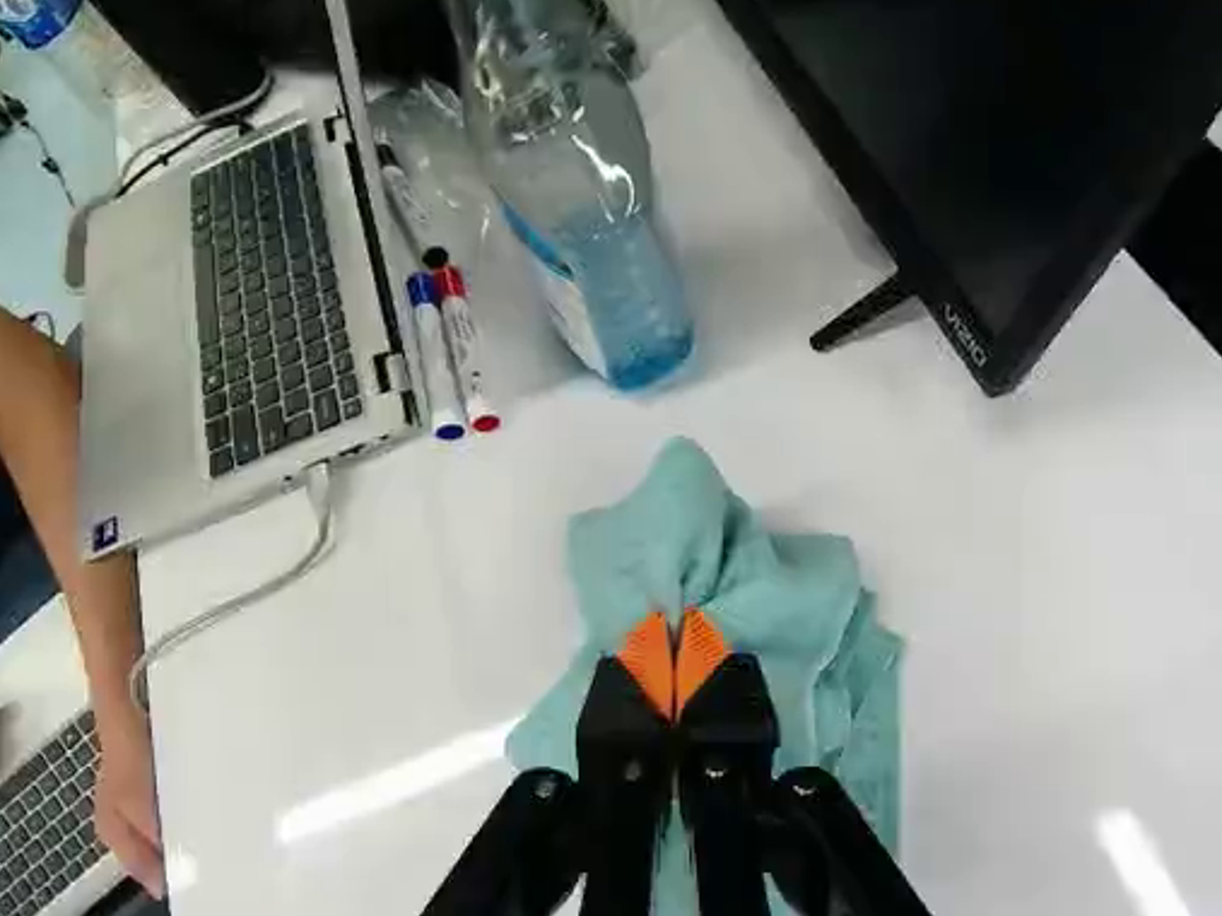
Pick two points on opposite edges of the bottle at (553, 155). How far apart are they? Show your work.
Real span ≈ 6.2 cm
Endpoints: (490, 182), (639, 120)
Span in the image = √((639 - 490)² + (182 - 120)²) = 161 px
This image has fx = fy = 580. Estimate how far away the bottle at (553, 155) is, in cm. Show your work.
Distance from the camera = focal length · real span / span in the image = 580 · 6.2 / 161 = 22.3 cm
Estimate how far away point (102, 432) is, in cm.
36.5
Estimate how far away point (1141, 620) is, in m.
0.251
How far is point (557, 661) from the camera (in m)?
0.287
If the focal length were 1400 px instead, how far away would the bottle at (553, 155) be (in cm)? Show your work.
Distance from the camera = focal length · real span / span in the image = 1400 · 6.2 / 161 = 53.9 cm
